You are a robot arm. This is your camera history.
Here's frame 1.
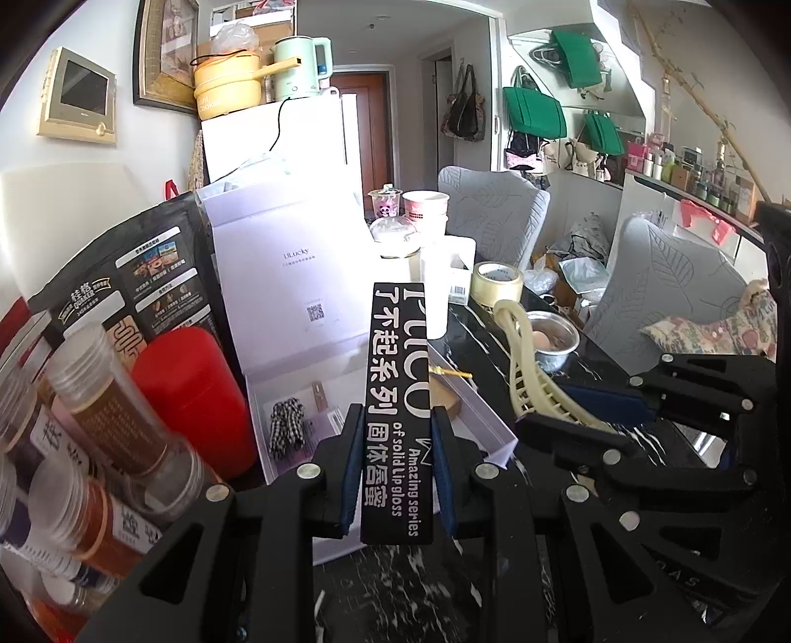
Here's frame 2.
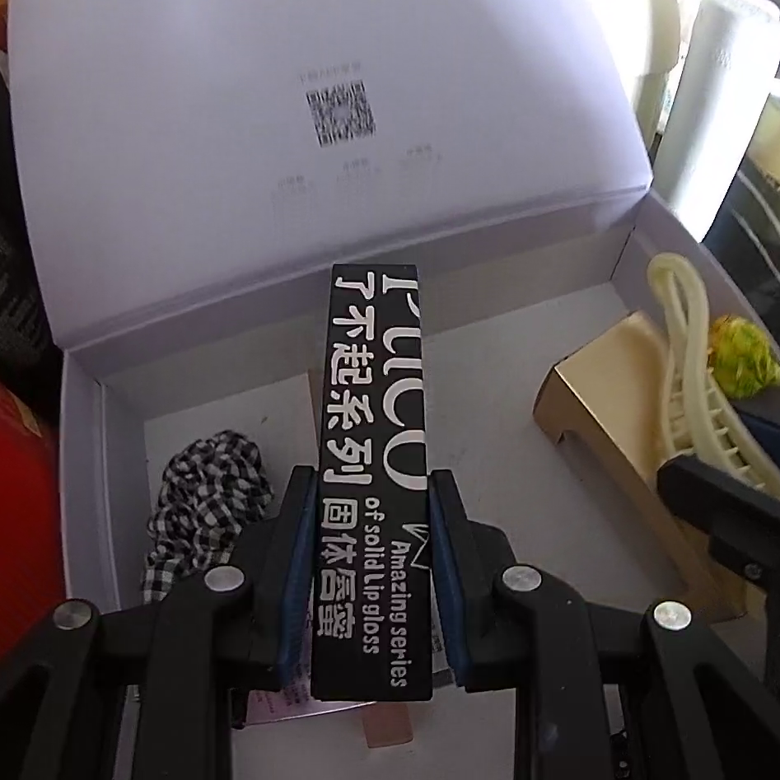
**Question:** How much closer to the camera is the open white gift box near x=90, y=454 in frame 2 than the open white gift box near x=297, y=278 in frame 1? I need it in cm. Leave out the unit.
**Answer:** 23.6

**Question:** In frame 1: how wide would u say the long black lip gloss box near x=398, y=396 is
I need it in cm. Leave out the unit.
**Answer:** 2.5

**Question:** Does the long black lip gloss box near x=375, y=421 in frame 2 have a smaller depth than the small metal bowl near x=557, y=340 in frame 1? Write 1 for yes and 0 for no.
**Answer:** 1

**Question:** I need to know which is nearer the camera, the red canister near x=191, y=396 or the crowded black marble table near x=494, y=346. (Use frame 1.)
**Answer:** red canister

